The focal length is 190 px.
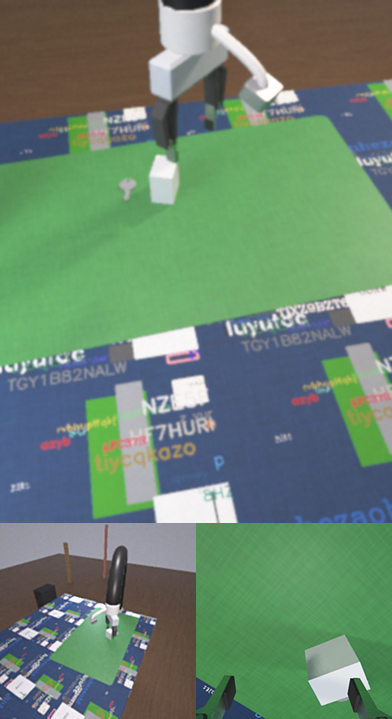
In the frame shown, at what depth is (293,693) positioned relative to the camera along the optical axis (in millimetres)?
244

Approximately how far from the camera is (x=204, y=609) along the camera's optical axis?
0.649 feet

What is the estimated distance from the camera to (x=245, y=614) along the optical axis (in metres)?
0.200

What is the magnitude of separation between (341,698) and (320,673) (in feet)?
0.110

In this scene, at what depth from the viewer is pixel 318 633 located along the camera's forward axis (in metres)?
0.210

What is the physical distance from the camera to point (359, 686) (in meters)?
0.133

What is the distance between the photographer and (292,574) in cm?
18.4

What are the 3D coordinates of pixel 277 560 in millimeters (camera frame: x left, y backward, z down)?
(16, -179, -58)

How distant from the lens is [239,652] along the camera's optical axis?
21.9 cm

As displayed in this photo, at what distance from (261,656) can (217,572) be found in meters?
0.104

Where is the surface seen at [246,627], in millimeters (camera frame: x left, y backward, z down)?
(52, -206, 7)

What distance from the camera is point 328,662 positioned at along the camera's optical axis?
0.181m

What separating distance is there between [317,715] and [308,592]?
0.174 metres

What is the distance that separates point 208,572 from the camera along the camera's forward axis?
0.183 metres

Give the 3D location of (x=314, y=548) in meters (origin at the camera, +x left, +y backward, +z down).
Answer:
(-0.020, -0.175, -0.068)
